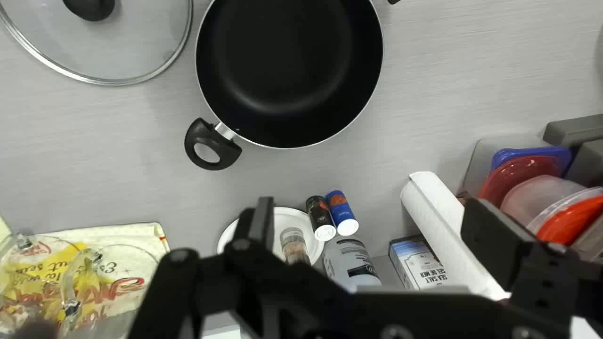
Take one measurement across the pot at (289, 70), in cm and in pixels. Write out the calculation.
True size: about 23.8 cm
Edges: (199, 85), (376, 85)
Size in pixels = 376 - 199 = 177 px
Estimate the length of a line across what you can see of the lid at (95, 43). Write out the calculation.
True size: about 21.9 cm
Edges: (18, 43), (186, 43)
Size in pixels = 186 - 18 = 168 px
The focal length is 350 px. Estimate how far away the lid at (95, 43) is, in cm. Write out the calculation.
Depth = focal length * true size / size in pixels = 350 * 21.9 / 168 = 45.6 cm
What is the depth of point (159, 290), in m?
0.093
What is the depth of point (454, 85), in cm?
59.8
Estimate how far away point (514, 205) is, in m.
0.585
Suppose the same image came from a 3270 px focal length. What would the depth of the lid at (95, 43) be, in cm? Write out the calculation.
Depth = focal length * true size / size in pixels = 3270 * 21.9 / 168 = 426.3 cm
